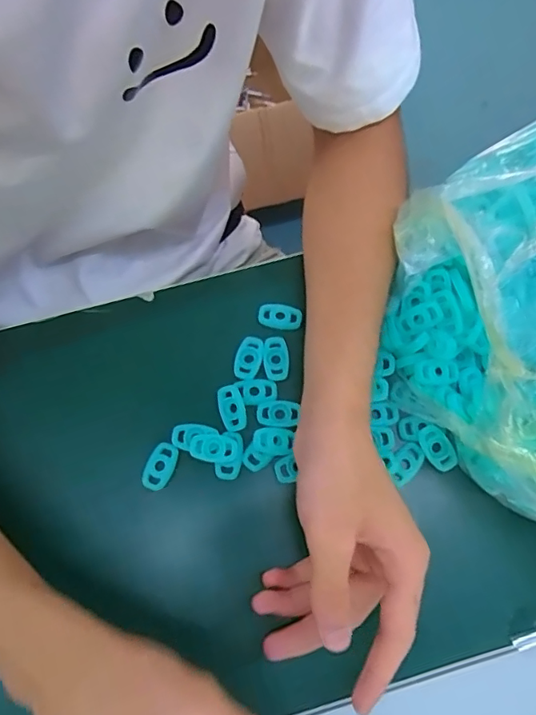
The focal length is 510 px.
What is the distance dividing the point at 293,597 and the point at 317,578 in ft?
0.175

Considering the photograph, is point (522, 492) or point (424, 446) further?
point (424, 446)

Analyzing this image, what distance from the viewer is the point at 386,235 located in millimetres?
346

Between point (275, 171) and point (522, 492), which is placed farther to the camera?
point (275, 171)

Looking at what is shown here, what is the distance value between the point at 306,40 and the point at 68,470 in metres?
0.338

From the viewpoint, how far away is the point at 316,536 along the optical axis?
10.36 inches

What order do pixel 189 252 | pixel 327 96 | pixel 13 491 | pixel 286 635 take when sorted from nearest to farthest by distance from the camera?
pixel 286 635, pixel 327 96, pixel 13 491, pixel 189 252

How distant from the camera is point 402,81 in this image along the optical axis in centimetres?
33.6

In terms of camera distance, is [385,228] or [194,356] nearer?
[385,228]

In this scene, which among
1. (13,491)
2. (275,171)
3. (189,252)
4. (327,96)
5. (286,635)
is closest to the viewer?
(286,635)

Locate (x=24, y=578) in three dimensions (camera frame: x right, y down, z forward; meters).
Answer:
(-0.131, 0.119, 0.274)

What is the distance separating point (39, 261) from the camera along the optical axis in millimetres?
429

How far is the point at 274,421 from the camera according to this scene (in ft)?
1.182

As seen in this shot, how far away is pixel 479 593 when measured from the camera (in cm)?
33.5

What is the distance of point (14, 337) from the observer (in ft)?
1.318

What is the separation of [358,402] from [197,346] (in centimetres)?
21.1

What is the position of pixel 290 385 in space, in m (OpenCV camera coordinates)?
(0.016, 0.021, 0.370)

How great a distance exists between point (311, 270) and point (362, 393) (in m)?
0.103

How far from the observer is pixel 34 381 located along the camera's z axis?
0.404 metres

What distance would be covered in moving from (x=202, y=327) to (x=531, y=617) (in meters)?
0.333

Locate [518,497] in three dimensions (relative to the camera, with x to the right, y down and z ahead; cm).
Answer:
(15.3, 8.6, 31.4)

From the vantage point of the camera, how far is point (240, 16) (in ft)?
0.885

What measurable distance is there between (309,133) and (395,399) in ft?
2.627
